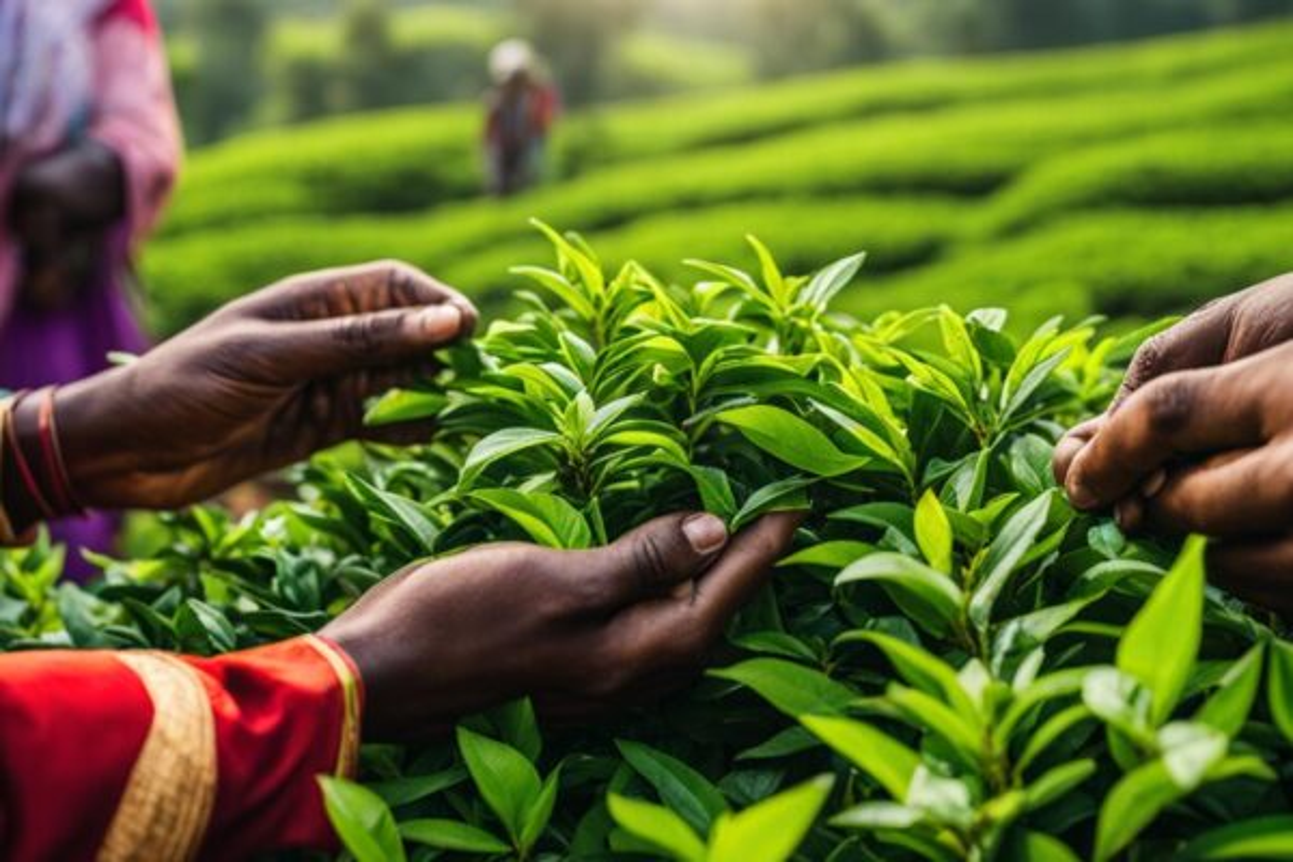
Prompt: For this image, determine the depth of the beaded bracelet located at <54, 453>. (in cm)
Response: ~103.2 centimeters.

Prompt: Looking at this photo, what's the depth of pixel <272, 320> in cm?
Response: ~102.9 centimeters.

Prompt: I want to know how far the green leaf located at <1166, 632> is from the camera. (in cm)
Response: ~63.6 centimeters.

